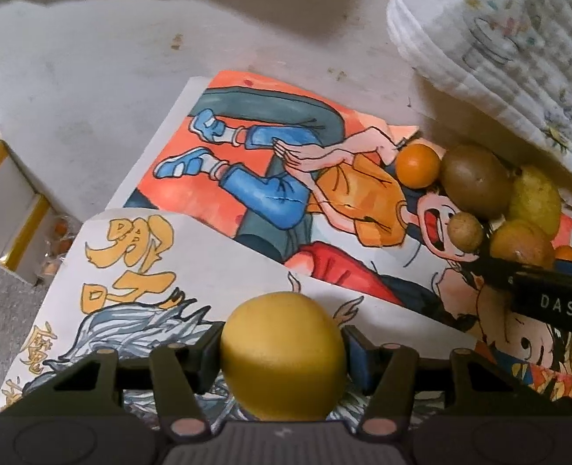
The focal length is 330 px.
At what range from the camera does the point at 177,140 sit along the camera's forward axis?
222 millimetres

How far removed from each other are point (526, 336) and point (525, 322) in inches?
0.43

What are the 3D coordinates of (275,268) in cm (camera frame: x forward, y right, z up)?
(18.2, -0.6, -2.0)

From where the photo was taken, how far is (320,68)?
9.40 inches

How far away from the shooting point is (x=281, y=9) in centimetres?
20.3

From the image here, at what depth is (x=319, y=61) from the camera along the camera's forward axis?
0.233m

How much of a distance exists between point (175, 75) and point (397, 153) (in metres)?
0.221

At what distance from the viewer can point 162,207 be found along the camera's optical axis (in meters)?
0.189

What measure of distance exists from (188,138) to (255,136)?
0.048 m

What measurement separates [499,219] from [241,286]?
0.224 metres

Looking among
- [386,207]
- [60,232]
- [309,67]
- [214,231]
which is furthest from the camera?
[60,232]

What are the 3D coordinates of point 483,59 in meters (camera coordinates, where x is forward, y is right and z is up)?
(0.128, 0.101, 0.090)

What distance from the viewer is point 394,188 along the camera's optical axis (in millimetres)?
232

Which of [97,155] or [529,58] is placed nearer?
[529,58]

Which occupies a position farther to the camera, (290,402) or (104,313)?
(104,313)

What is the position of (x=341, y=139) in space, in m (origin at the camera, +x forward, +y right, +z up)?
(0.243, 0.042, 0.072)

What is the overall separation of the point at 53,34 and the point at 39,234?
0.638 m

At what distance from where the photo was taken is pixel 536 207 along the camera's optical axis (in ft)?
0.648

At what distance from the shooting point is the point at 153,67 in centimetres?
28.0

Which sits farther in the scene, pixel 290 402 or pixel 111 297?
pixel 111 297

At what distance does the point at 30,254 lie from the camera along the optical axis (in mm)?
678

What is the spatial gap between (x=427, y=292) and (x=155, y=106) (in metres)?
0.325

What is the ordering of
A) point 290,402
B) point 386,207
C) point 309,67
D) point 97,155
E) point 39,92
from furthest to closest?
point 97,155, point 39,92, point 309,67, point 386,207, point 290,402
